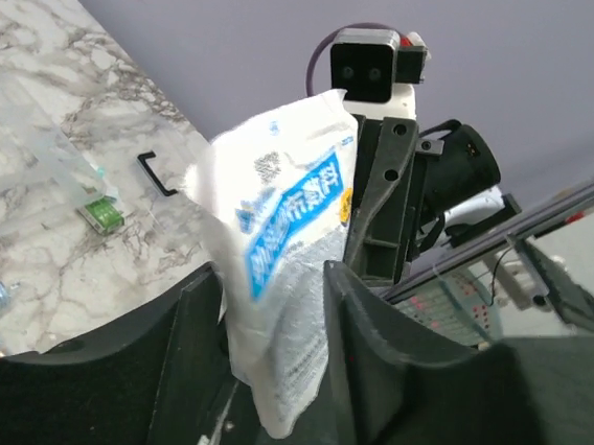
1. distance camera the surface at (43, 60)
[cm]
~59.8 cm
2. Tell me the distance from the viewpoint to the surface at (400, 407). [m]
~0.056 m
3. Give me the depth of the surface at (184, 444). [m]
~0.103 m
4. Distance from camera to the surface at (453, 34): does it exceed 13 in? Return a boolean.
True
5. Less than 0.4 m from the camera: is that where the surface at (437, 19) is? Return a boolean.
False
